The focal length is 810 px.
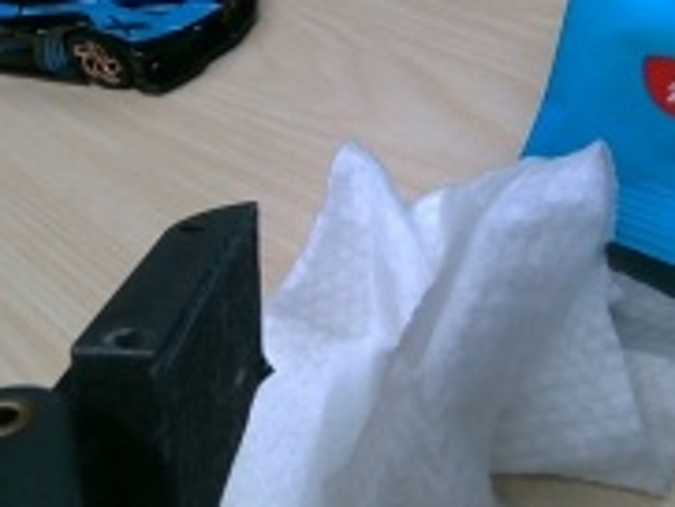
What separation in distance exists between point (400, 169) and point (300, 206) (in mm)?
27

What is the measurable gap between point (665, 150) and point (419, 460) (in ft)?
0.240

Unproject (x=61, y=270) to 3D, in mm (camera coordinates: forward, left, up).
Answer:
(213, 70, -4)

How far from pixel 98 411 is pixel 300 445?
92 millimetres

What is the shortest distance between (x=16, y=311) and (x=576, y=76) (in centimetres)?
14.5

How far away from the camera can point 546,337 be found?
0.452ft

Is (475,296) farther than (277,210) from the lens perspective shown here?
No

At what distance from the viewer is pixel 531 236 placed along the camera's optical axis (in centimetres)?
13.2

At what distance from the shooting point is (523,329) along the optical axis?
133 millimetres

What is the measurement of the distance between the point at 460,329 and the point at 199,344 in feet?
0.189

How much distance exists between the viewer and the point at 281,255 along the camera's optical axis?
19.9 cm

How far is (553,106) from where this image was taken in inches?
6.18

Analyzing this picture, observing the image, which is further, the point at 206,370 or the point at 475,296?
the point at 475,296

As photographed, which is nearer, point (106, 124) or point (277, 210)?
point (277, 210)

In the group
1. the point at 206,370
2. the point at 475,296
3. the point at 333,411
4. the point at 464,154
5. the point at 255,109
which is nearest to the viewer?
the point at 206,370

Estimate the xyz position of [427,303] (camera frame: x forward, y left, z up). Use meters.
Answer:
(0.128, -0.014, -0.008)

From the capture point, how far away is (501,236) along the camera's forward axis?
13.1 centimetres

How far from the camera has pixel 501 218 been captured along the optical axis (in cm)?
13.2

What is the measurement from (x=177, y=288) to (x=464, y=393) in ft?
0.200

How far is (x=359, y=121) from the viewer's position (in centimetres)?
22.3

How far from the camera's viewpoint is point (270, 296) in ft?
0.629

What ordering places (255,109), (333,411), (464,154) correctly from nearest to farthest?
(333,411)
(464,154)
(255,109)

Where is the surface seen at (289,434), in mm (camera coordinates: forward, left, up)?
(160, 9, -35)
